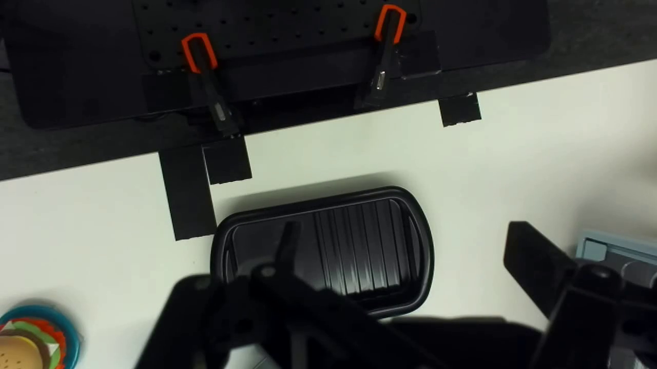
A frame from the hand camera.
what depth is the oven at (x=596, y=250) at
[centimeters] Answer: 43.8
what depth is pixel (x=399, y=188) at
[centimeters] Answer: 45.3
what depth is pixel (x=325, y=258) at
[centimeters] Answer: 46.7
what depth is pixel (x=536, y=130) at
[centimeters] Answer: 48.6
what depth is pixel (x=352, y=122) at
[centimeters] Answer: 46.7
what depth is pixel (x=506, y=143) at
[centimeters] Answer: 48.4
